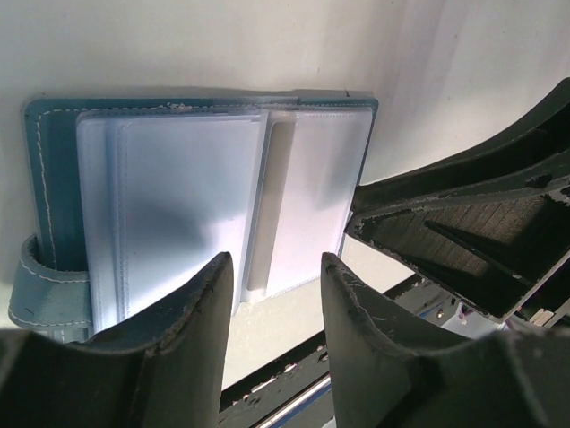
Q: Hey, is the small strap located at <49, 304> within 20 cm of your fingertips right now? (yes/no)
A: yes
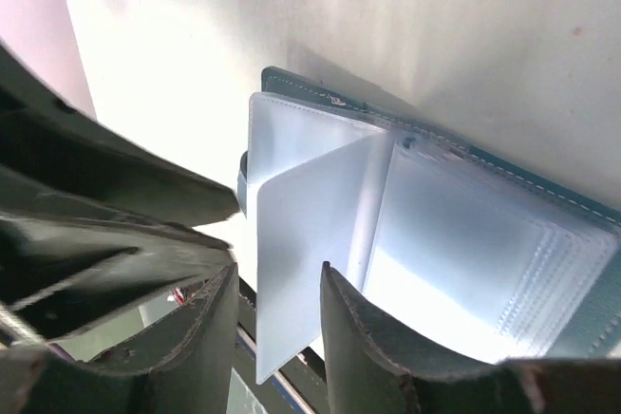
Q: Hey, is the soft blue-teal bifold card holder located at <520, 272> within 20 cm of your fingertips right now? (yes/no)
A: yes
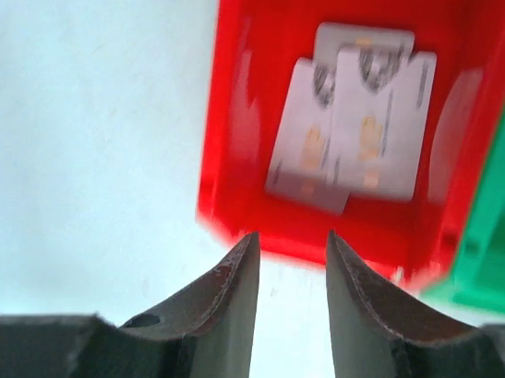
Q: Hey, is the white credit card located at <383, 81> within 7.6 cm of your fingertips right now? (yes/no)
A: no
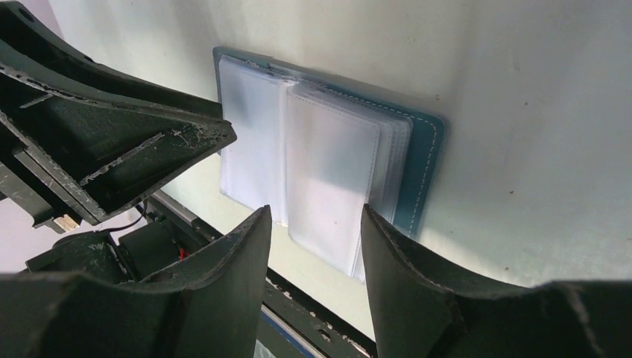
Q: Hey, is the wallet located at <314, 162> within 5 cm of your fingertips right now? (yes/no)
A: yes
